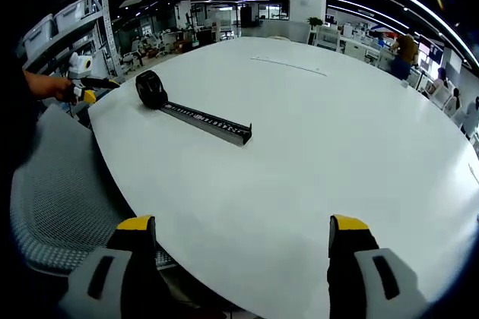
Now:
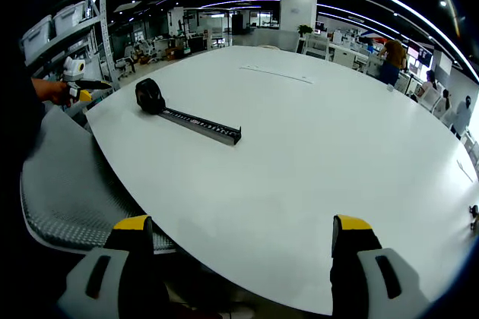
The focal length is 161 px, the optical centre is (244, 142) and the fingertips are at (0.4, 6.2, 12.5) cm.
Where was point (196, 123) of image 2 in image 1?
[200, 119]
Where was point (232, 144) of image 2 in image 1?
[241, 144]
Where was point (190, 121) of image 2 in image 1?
[194, 116]
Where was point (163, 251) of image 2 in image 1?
[163, 266]
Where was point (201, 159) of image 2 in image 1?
[206, 161]
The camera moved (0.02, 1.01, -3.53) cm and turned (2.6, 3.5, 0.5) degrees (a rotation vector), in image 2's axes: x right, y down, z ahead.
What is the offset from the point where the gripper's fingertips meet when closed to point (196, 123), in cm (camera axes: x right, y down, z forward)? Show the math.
Match in image 1: (200, 119)
Lens distortion: small
Without the rotation = (200, 119) rotated by (-2.6, -3.5, -0.5) degrees = (189, 126)
Shift in x = 189 - 196 = -7 px, too small to triangulate
Depth ≈ 30.6 cm
Right of the camera ≈ -9.4 cm
Down from the camera ≈ -3.8 cm
Offset = (right, down, depth) - fingertips = (-9.4, -3.8, 30.6) - (0.4, 6.2, 12.5) = (-9.8, -10.0, 18.1) cm
Between the fingers? no
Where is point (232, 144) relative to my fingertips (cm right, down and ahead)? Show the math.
Match in image 1: (241, 144)
Lens distortion: small
Without the rotation = (241, 144) rotated by (-2.6, -3.5, -0.5) degrees = (231, 151)
Shift in y = 151 - 144 = 7 px, too small to triangulate
Depth ≈ 27.9 cm
Right of the camera ≈ -1.9 cm
Down from the camera ≈ 0.4 cm
Offset = (right, down, depth) - fingertips = (-1.9, 0.4, 27.9) - (0.4, 6.2, 12.5) = (-2.3, -5.8, 15.4) cm
Between the fingers? no
